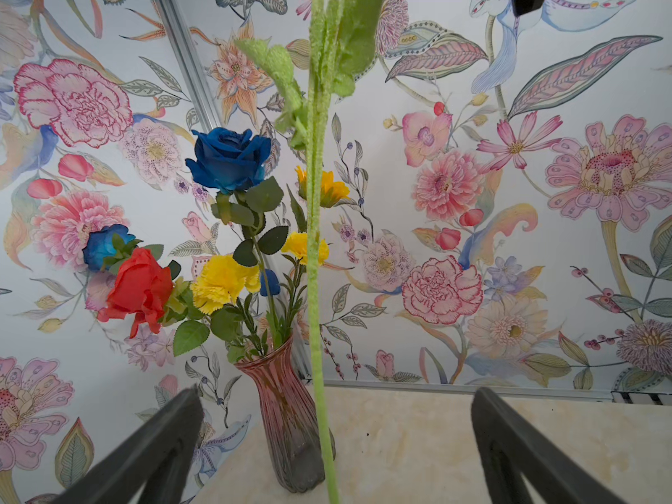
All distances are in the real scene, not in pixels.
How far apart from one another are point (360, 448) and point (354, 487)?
0.061 metres

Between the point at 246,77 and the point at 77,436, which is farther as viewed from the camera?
the point at 246,77

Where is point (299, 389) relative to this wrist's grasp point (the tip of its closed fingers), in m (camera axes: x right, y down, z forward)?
(-0.058, 0.154, 0.354)

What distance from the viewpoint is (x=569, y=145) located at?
15.88 inches

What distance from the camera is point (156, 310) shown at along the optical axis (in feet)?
0.936

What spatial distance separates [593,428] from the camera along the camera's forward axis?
37.4 cm

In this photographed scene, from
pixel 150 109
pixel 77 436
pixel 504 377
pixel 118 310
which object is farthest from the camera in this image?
pixel 150 109

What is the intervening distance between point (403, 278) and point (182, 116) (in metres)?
0.614

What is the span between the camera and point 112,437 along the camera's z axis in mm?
452

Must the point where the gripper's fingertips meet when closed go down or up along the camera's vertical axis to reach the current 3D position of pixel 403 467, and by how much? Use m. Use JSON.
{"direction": "down", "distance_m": 0.247}

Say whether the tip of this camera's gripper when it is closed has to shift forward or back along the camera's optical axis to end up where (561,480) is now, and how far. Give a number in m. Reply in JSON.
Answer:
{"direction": "back", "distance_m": 0.036}

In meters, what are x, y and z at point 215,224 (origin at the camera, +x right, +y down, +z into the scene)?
(-0.289, -0.063, 0.676)

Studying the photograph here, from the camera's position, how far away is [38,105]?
45.1 centimetres

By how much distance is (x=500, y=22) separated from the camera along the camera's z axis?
0.399 meters

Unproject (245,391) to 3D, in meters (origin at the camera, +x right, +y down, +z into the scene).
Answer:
(-0.210, 0.300, 0.661)

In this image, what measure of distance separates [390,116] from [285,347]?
41.2 cm

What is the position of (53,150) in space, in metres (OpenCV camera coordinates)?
(-0.459, -0.155, 0.457)

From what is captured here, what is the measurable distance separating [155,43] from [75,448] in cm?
74.5

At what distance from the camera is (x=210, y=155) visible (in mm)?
230

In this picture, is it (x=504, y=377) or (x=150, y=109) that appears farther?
(x=150, y=109)

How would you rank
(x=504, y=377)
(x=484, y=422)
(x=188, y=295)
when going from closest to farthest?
(x=484, y=422), (x=188, y=295), (x=504, y=377)

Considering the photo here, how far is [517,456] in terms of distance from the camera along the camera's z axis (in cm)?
7.3

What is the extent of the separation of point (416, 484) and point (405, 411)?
0.128m

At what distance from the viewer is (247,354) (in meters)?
0.400

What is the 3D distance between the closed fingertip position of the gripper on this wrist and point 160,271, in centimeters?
28.8

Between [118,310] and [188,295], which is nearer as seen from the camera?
[118,310]

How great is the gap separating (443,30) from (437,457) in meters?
0.604
